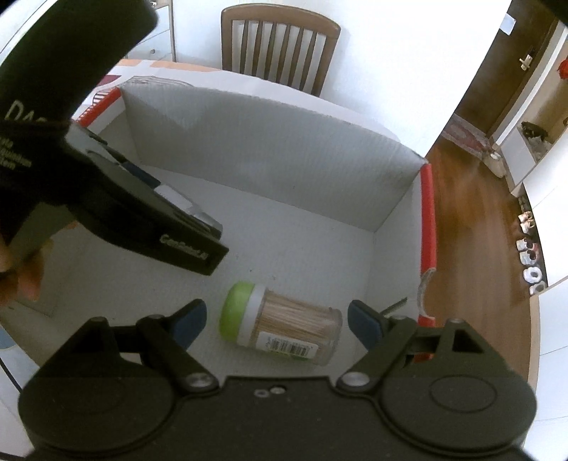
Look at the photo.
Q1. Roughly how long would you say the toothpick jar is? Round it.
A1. close to 8 centimeters

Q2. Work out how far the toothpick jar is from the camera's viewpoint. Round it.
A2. It's roughly 17 centimeters from the lens.

